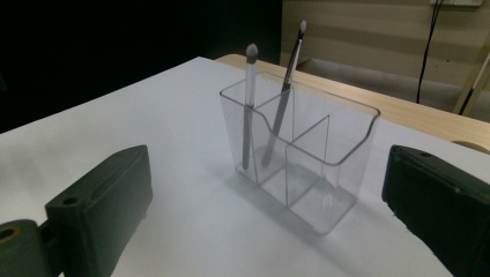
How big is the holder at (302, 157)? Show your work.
Real size ≈ 13.1 cm
Edge pixels: (227, 130), (362, 175)
Size in pixels = sqrt((362 - 227)^2 + (175 - 130)^2) = 142 px
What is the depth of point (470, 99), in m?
1.125
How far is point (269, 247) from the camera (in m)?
0.215
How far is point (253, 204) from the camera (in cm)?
25.3
